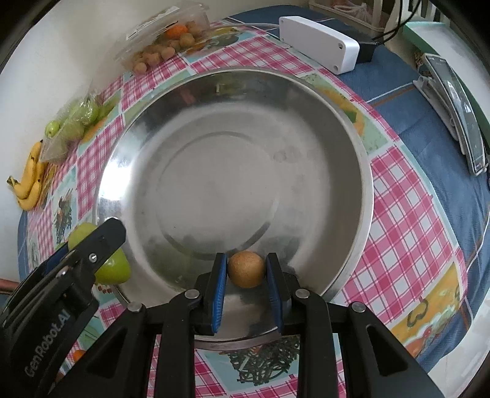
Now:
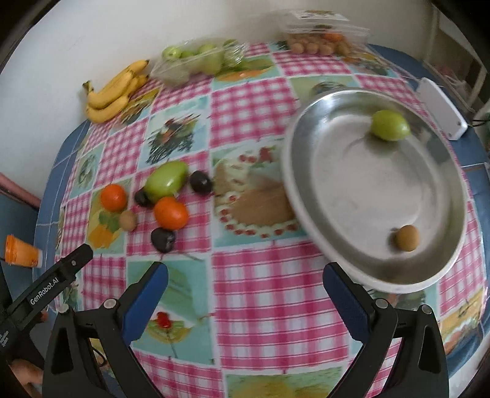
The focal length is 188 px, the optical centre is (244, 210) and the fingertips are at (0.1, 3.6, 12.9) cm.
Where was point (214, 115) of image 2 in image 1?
[78, 185]
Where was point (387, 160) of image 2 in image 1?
[212, 153]
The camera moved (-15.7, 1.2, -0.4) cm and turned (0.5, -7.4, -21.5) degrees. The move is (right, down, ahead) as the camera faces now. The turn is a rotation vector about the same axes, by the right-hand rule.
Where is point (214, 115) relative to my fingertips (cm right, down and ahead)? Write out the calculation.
Match in image 1: (78, 185)
Lens distortion: too large to triangulate
Depth ≈ 24.4 cm
Right of the camera ≈ -4.3 cm
Down from the camera ≈ -13.6 cm
From the fingertips = (right, down, depth) - fingertips = (-4.3, -13.6, 24.4) - (0.1, 3.6, 12.9) = (-4.4, -17.2, 11.5) cm
Between the fingers? no
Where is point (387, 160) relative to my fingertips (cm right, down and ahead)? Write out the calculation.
Match in image 1: (212, 153)
Lens distortion: too large to triangulate
Depth ≈ 16.8 cm
Right of the camera ≈ 16.8 cm
Down from the camera ≈ -5.9 cm
From the fingertips = (right, down, depth) - fingertips = (16.8, -5.9, 16.8) - (0.1, 3.6, 12.9) = (16.7, -9.5, 3.9) cm
Between the fingers? no
